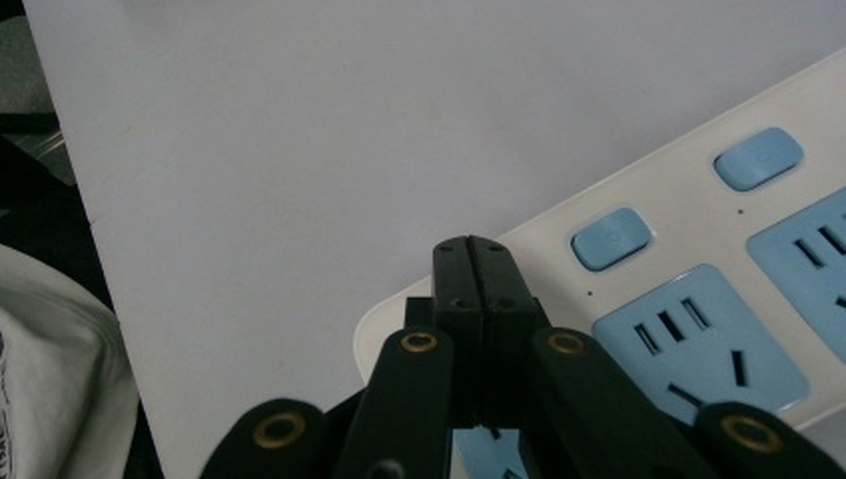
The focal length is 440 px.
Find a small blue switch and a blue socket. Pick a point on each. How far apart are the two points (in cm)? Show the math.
Small blue switch: pixel (611, 238), depth ≈ 11.0 cm
Blue socket: pixel (699, 346), depth ≈ 9.9 cm
Gap in the image plane ≈ 2.9 cm
Depth gap = 11.0 - 9.9 = 1.1 cm
Total distance = √(gap in the image plane² + depth gap²) = √(2.9² + 1.1²) = 3.1 cm
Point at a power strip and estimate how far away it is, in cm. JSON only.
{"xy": [699, 248], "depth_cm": 10.5}
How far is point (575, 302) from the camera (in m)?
0.108
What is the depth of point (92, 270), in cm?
32.0
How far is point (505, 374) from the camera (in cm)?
7.4
